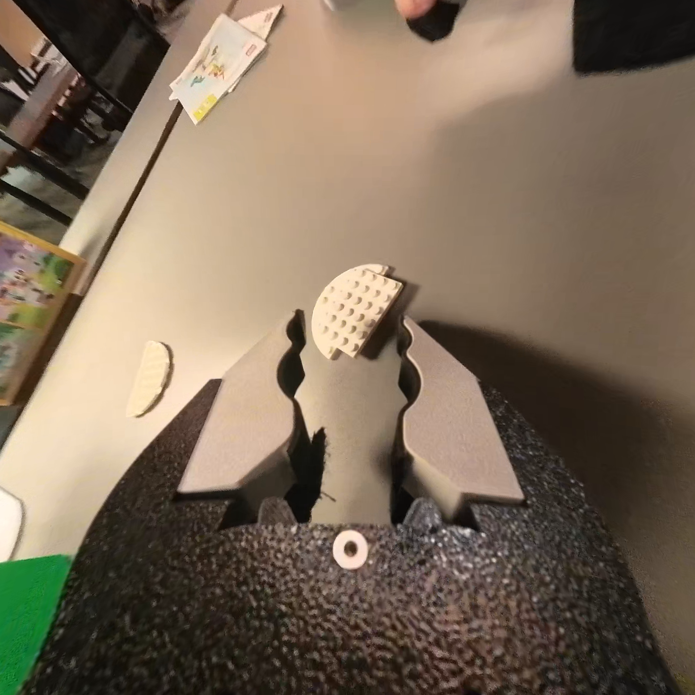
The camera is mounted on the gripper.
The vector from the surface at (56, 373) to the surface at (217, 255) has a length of 23.5 cm.
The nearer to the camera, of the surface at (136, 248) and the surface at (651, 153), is the surface at (651, 153).
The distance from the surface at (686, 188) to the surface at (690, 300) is 5.1 cm.
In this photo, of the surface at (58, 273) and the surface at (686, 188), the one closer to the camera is the surface at (686, 188).
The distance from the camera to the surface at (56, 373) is 31.5 cm.
